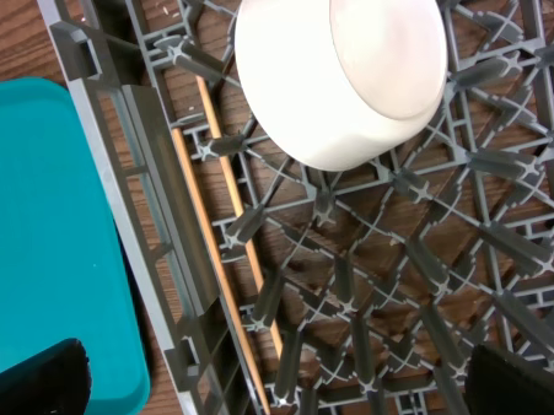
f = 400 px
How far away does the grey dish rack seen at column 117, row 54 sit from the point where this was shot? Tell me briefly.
Estimated at 25.4 centimetres.

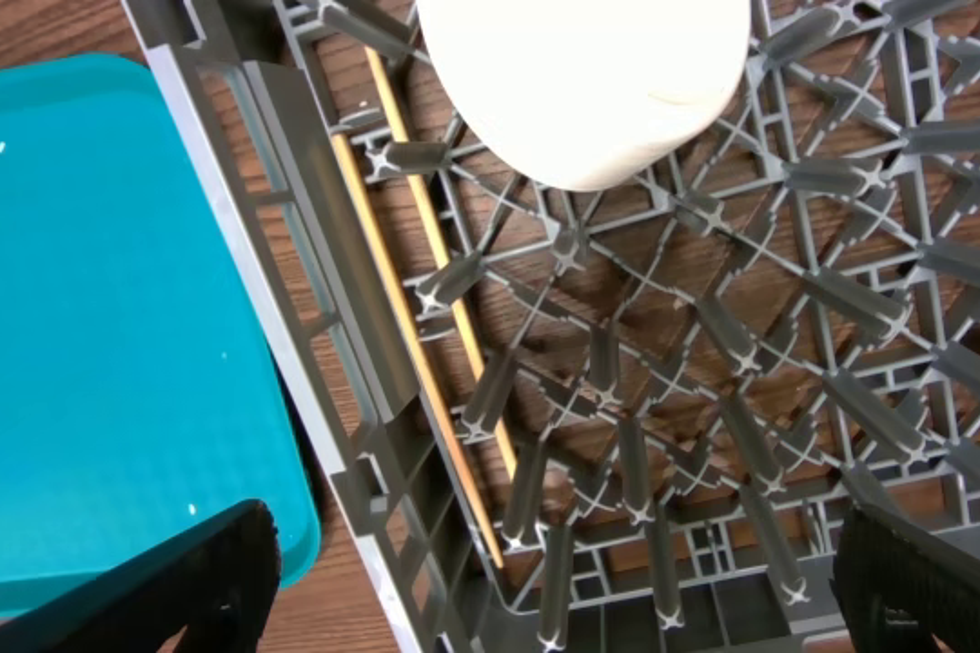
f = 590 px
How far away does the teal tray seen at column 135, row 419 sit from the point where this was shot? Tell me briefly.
Estimated at 34.4 centimetres.

